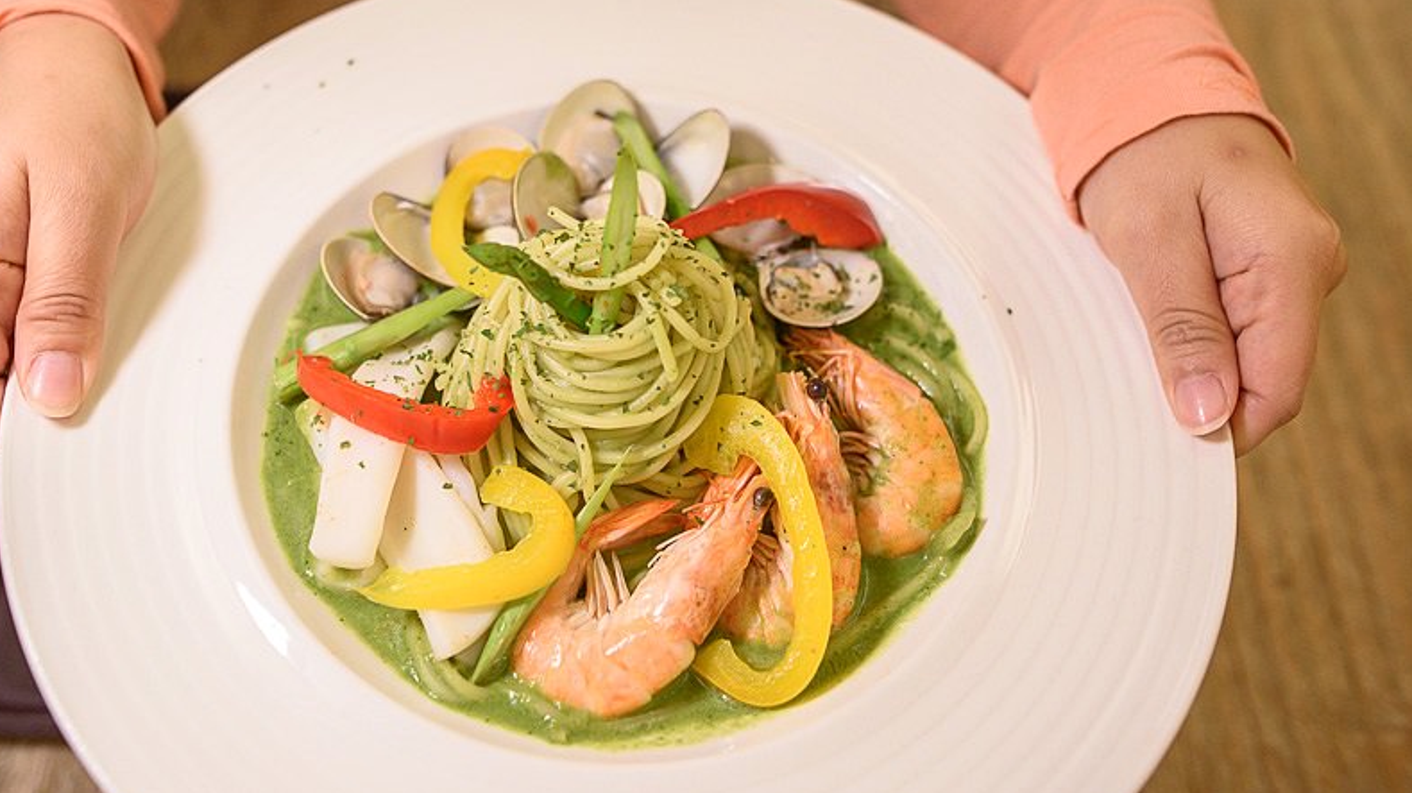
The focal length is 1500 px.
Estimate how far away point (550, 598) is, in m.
0.347
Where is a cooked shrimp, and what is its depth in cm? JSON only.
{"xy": [836, 525], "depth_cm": 34.8}
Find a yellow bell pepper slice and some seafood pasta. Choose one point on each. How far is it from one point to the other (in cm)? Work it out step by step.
Yellow bell pepper slice: at (804, 543), depth ≈ 33.7 cm
Seafood pasta: at (618, 430), depth ≈ 37.0 cm
Difference across the image ≈ 4.8 cm
Depth difference = 37.0 - 33.7 = 3.3 cm
Straight-line distance = sqrt(difference across the image^2 + depth difference^2) = sqrt(4.8^2 + 3.3^2) = 5.8 cm
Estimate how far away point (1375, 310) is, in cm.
47.0
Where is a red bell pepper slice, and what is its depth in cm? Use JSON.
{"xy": [408, 412], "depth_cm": 34.4}
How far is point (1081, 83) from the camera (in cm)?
38.3
